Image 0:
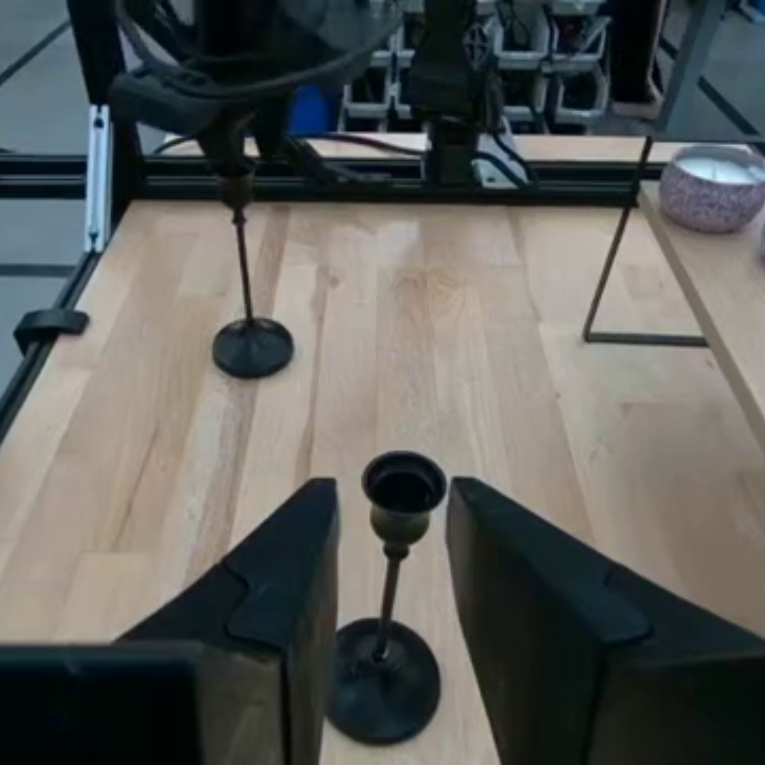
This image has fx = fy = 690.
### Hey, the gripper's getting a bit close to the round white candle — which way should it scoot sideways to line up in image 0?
right

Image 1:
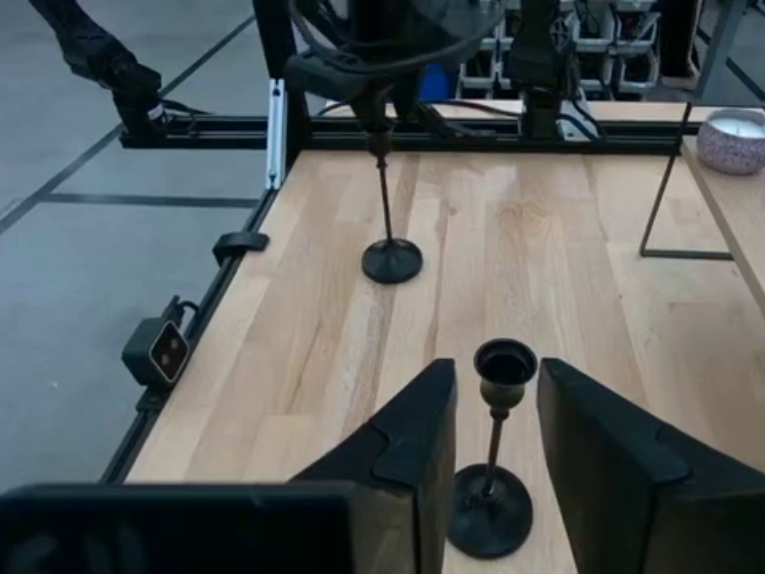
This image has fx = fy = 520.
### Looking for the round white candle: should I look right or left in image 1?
right

